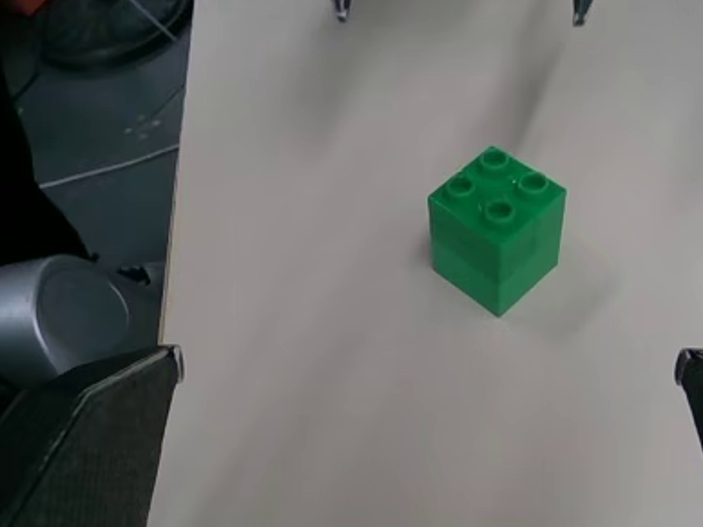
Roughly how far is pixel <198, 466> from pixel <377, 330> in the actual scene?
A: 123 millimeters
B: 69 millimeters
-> B
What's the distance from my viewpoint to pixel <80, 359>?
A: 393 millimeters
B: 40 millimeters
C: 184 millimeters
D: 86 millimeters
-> A
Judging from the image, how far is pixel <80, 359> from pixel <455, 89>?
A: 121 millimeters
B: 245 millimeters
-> B
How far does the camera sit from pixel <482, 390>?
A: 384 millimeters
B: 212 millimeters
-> B
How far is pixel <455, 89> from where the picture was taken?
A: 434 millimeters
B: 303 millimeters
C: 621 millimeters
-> B
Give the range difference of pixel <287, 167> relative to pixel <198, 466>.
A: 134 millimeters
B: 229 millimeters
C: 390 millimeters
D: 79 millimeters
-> D
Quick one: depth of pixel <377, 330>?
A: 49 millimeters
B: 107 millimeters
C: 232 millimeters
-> C
